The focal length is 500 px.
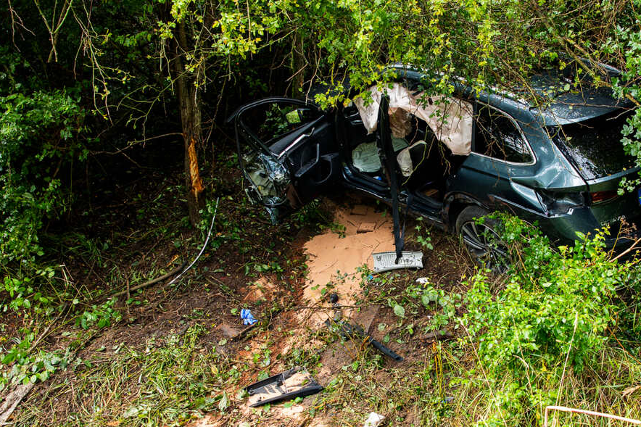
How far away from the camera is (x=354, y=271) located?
17.3ft

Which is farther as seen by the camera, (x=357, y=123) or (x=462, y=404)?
(x=357, y=123)

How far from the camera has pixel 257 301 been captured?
207 inches

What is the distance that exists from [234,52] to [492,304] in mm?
2845

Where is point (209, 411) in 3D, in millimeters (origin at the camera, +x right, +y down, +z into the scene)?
(-885, 1575, 3962)

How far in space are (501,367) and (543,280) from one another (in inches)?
27.3

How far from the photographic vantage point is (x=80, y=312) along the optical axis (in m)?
5.32

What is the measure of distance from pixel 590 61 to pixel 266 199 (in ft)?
11.1

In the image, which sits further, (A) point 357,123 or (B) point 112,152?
(B) point 112,152

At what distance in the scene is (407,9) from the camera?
13.0 ft

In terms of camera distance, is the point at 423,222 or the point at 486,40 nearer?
the point at 486,40

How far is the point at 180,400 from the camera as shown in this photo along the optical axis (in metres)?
4.08

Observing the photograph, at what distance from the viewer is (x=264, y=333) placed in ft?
15.9

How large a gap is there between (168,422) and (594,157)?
3861 mm

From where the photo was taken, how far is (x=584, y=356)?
2.98m

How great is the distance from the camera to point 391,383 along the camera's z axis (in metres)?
3.76

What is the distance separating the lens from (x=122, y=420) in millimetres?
3947

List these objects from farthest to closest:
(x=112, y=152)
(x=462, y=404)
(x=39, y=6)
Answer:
(x=112, y=152)
(x=39, y=6)
(x=462, y=404)

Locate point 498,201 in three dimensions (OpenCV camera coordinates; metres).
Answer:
(1.51, -0.10, 4.18)

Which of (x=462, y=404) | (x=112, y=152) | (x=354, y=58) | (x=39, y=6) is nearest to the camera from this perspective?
(x=462, y=404)

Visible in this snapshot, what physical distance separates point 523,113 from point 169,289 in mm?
4031

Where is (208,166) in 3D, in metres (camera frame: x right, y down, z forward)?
(-1.74, -0.73, 7.72)

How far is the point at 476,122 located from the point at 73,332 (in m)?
4.40
